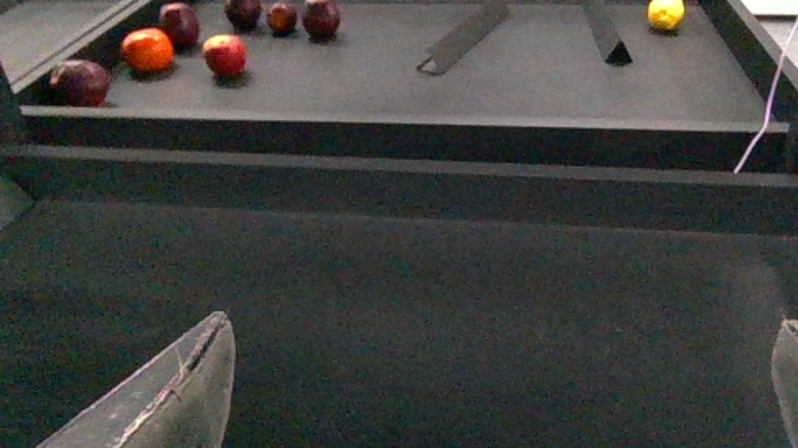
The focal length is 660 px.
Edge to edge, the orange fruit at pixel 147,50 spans 9 centimeters.
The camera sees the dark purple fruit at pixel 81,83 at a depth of 102 centimeters.
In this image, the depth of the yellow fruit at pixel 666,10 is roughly 128 centimeters.
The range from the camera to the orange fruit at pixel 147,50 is 114 centimeters.
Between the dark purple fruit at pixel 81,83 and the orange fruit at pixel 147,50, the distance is 15 centimeters.
